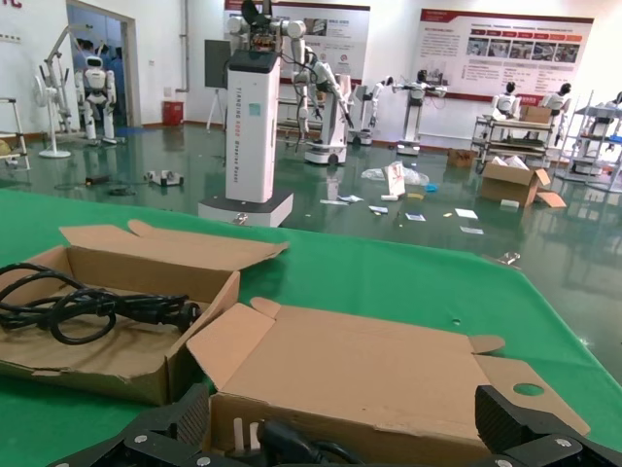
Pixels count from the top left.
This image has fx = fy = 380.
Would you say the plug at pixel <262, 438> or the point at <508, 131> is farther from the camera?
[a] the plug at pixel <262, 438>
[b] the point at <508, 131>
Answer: b
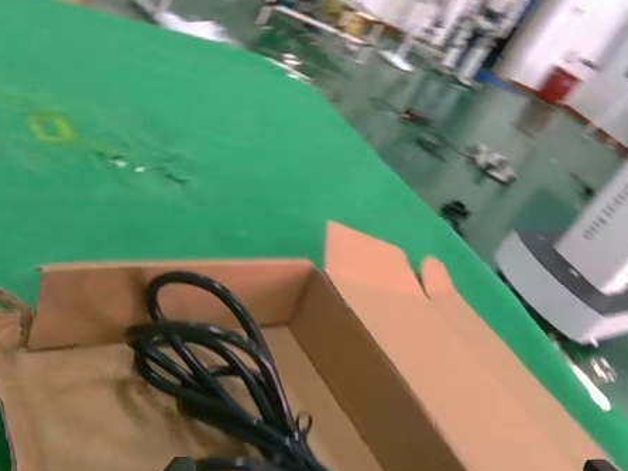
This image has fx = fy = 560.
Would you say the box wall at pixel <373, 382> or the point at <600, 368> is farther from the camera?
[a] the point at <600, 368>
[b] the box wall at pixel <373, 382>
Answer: a
